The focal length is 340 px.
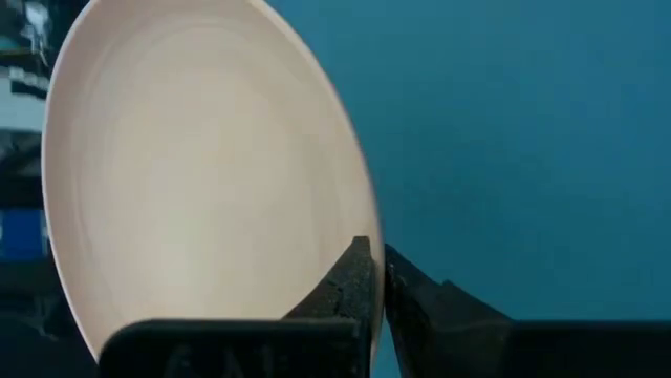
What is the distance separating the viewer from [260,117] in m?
0.13

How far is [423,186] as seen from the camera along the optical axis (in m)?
0.22

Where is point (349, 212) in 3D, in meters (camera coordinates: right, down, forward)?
(0.004, 0.007, 0.115)

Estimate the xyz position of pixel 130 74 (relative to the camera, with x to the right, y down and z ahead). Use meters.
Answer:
(-0.091, -0.052, 0.149)

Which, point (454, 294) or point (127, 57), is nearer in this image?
point (454, 294)

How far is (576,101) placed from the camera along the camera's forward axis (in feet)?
0.53

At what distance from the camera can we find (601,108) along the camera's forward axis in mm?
155

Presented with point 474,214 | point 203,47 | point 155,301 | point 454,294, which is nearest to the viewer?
point 454,294

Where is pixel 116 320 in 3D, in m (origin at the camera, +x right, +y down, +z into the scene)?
(-0.109, 0.064, 0.167)

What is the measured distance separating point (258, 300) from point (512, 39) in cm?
18.5

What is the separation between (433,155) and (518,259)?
78 millimetres

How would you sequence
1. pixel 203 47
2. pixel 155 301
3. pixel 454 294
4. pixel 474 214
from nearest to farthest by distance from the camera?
1. pixel 454 294
2. pixel 203 47
3. pixel 155 301
4. pixel 474 214

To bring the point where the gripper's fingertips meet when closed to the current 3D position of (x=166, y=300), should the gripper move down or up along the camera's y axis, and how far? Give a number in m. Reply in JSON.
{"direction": "down", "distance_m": 0.033}

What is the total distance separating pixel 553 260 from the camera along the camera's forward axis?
16.8cm

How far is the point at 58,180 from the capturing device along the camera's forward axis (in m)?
0.17

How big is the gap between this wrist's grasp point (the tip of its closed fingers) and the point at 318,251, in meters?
0.03

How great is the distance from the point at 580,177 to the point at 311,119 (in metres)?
0.13

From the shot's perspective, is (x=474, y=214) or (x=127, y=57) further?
(x=474, y=214)

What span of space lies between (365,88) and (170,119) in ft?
0.49

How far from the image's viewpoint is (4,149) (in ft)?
1.28

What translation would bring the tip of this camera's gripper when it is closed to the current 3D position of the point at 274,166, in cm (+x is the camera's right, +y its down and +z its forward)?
(-3.5, -2.8, 2.2)

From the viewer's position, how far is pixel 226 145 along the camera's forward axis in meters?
0.14

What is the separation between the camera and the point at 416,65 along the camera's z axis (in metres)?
0.23

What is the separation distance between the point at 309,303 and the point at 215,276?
99mm

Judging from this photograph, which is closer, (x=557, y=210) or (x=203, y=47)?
(x=203, y=47)

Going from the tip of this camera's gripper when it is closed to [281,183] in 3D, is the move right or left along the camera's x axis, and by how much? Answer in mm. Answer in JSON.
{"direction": "left", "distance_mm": 32}

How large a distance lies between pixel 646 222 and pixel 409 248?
12.0 centimetres
